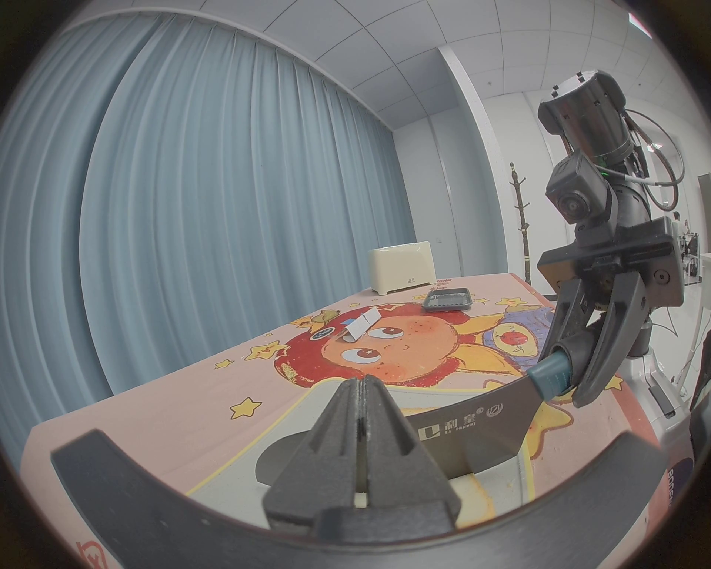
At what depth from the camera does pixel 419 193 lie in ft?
8.41

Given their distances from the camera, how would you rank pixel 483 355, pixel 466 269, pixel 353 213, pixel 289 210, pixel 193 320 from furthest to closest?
pixel 466 269 → pixel 353 213 → pixel 289 210 → pixel 193 320 → pixel 483 355

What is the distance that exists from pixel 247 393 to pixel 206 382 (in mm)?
94

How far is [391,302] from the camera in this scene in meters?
0.53

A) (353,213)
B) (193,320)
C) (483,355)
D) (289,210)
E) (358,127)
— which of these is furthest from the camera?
(358,127)

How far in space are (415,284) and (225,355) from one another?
594 mm

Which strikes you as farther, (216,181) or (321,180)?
(321,180)

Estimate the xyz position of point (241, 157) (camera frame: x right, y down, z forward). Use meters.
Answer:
(-0.589, -0.659, 0.817)

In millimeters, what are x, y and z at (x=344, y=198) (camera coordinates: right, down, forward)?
(-76, -681, 1476)

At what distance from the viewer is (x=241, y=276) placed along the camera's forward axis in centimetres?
82.1

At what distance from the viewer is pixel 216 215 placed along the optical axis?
2.401 ft

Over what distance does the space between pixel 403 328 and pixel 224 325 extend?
30.82 inches

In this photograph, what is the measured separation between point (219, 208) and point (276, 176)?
409mm

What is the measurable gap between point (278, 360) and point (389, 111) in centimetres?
312.6

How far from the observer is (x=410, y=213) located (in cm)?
269.3

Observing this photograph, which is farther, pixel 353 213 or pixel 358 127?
pixel 358 127

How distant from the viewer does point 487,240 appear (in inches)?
84.57

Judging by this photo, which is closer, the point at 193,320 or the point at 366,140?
the point at 193,320

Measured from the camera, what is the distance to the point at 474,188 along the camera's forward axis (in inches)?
82.41

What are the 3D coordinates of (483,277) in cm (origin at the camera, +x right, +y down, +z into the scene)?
(45.5, -2.0, 60.2)

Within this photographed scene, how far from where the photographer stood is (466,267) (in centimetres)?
240.3

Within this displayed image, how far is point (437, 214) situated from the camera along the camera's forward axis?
97.73 inches

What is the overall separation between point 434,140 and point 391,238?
5.556ft
